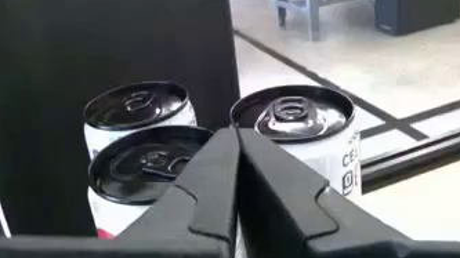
[INFO] the corner cans at (288,117) left-right relation to gripper: right
[INFO] the corner cans at (288,117) forward distance from tips along the tool axis: 8 cm
